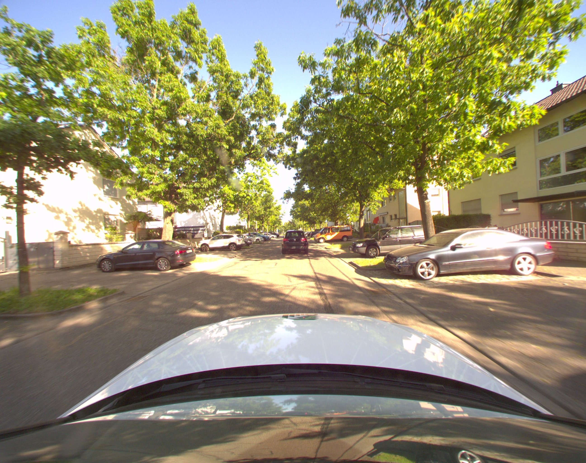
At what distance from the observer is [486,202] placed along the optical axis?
52.4 feet

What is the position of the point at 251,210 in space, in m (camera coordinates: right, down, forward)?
(-6.78, -2.90, 32.76)

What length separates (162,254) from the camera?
10.1 metres

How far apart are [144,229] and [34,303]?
17261 millimetres

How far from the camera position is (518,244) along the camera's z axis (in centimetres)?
626

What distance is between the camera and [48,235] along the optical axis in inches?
487

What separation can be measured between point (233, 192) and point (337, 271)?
1792cm

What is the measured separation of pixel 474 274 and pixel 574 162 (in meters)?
13.0

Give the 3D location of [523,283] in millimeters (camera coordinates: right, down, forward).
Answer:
(5403, 1251, 5223)

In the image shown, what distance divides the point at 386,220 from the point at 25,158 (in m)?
35.2

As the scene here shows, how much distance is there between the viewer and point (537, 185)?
12.6 meters

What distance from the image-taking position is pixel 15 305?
16.4ft

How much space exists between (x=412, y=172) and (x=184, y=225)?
30.9 metres

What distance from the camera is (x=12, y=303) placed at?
5.06 metres

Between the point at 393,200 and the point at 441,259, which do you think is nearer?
the point at 441,259

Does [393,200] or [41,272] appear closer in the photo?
[41,272]

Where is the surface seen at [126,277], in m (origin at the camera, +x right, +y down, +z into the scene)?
(-6.55, 1.81, 8.44)

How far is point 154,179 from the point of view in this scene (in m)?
11.8

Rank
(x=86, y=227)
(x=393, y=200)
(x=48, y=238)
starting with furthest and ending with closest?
(x=393, y=200)
(x=86, y=227)
(x=48, y=238)

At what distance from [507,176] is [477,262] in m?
12.4

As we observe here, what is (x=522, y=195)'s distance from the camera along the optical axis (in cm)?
1340

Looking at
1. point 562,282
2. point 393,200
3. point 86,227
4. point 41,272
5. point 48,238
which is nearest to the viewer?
point 562,282

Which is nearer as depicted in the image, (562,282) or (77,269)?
(562,282)
